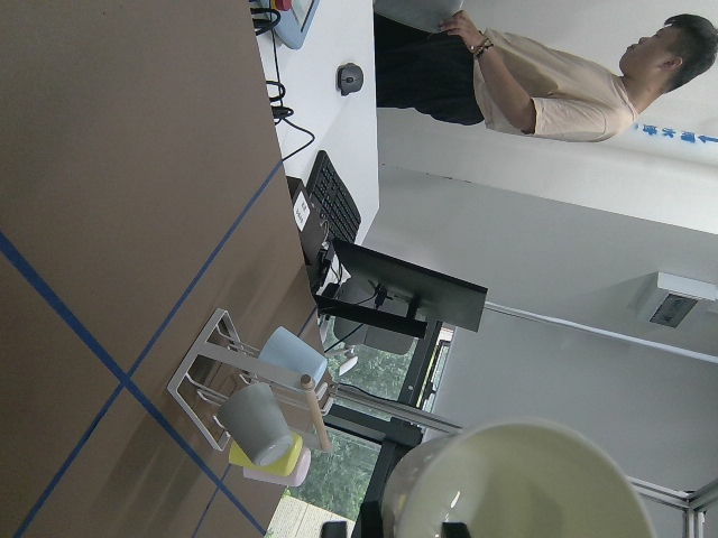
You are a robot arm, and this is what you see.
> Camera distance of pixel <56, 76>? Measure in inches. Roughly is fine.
16
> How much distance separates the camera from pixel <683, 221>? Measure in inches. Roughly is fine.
85
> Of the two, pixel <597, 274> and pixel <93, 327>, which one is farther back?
pixel <597, 274>
